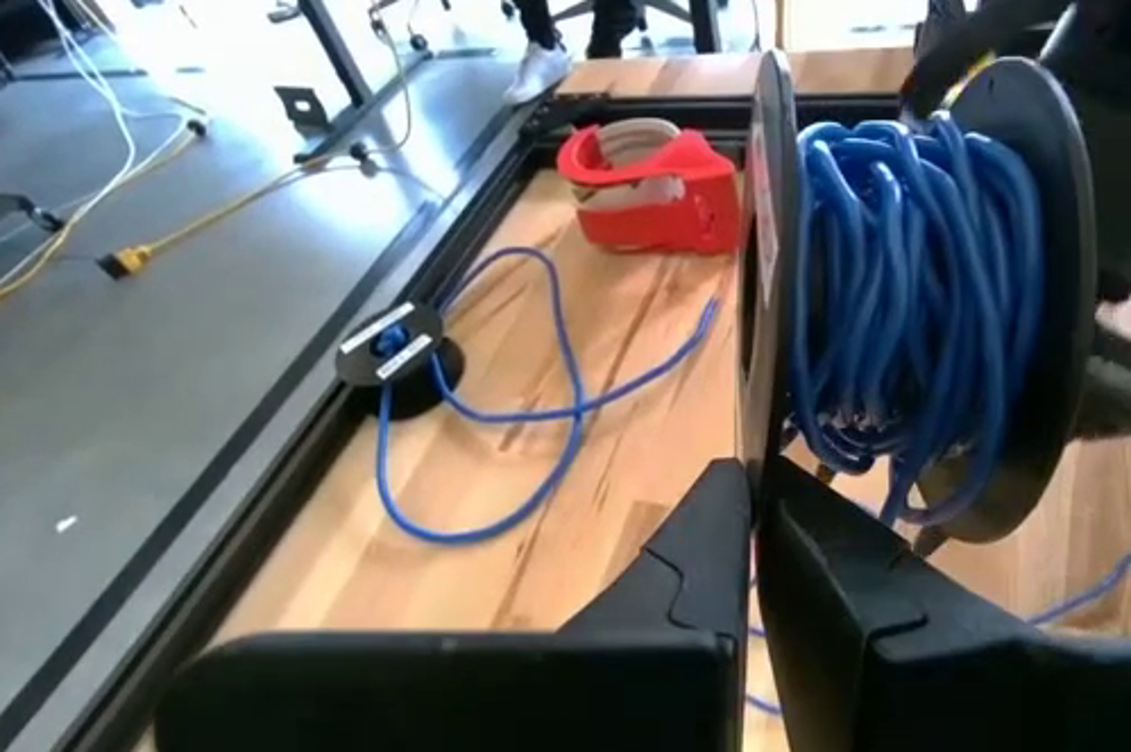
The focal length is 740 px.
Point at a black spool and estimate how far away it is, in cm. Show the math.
Position in the image: (375, 368)
Edge pixels: (355, 391), (443, 334)
Size in the image = √((443 − 355)² + (391 − 334)²) = 105 px
Real size ≈ 5.9 cm
Depth = focal length × real size / size in the image = 740 × 5.9 / 105 = 41.6 cm
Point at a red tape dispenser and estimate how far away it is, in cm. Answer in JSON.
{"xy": [651, 180], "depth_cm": 46.0}
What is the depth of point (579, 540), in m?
0.36
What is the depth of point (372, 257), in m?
2.23
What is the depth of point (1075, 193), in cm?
9.7
